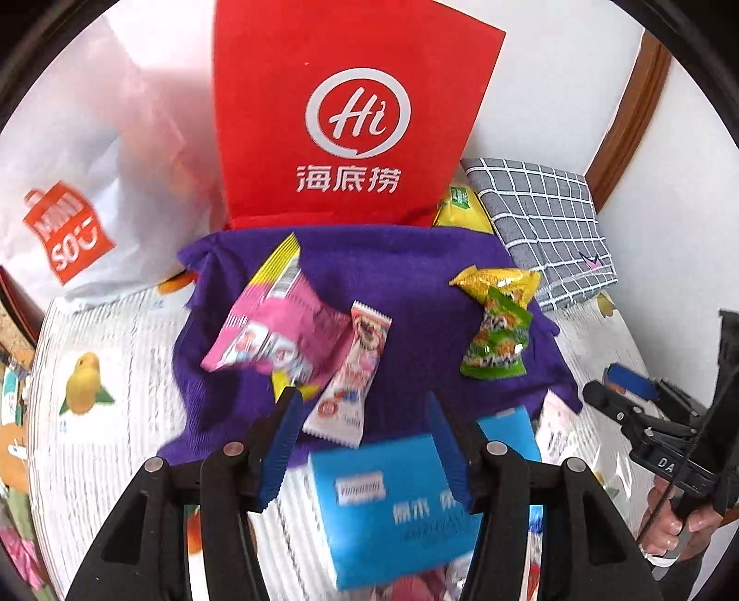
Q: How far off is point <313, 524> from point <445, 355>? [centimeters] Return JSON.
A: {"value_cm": 18.2}
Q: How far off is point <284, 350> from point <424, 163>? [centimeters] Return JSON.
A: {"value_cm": 20.9}
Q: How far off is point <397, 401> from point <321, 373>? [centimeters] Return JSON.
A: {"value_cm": 6.8}
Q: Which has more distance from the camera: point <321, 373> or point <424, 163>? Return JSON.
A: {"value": "point <424, 163>"}
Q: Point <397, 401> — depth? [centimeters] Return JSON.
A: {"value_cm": 22.2}
